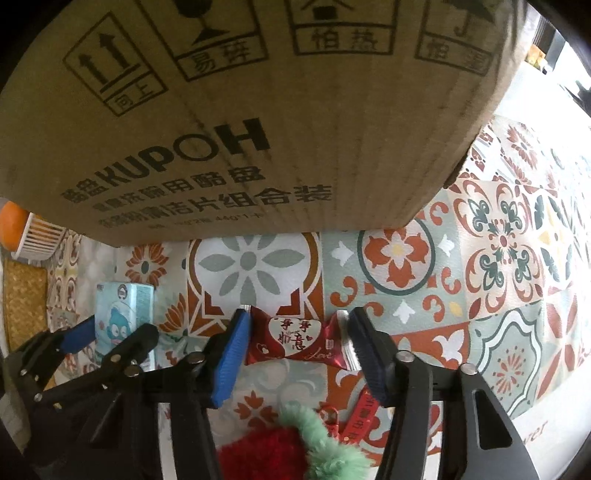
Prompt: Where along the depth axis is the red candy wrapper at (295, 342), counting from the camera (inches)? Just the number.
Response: 4.3

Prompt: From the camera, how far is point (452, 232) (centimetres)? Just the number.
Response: 12.4

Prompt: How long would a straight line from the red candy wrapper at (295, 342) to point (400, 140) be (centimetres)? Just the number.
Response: 9.9

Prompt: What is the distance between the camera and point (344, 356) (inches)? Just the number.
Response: 4.4

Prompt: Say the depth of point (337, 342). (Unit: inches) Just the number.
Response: 4.4

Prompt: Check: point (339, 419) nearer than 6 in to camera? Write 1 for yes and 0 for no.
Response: 1

